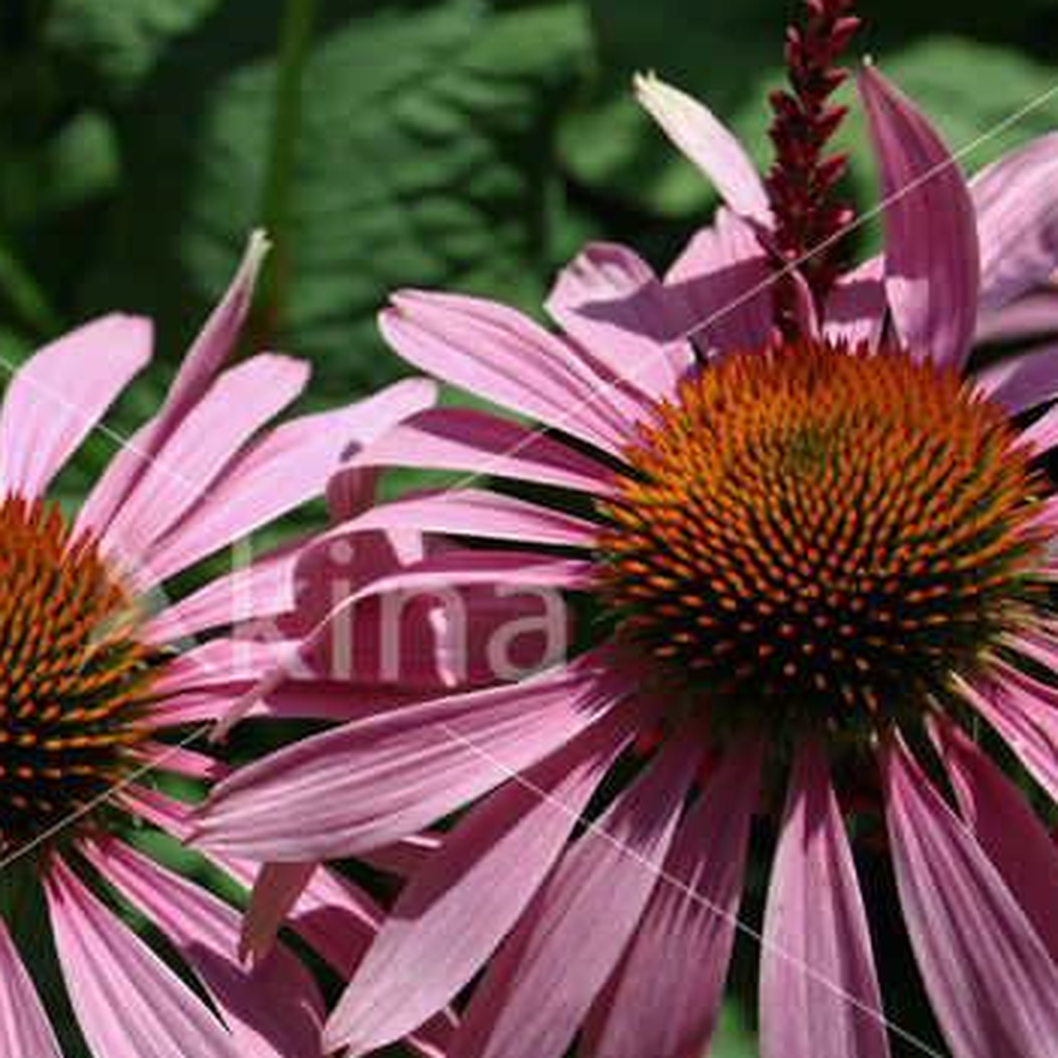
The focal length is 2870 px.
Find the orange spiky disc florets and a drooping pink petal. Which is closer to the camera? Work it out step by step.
Orange spiky disc florets: pixel (821, 538), depth ~ 23.4 cm
Drooping pink petal: pixel (1002, 1005), depth ~ 20.9 cm
Depths: 20.9 < 23.4
Closer: drooping pink petal
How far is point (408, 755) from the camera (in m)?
0.219
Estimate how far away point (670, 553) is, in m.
0.237
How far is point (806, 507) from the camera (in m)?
0.235
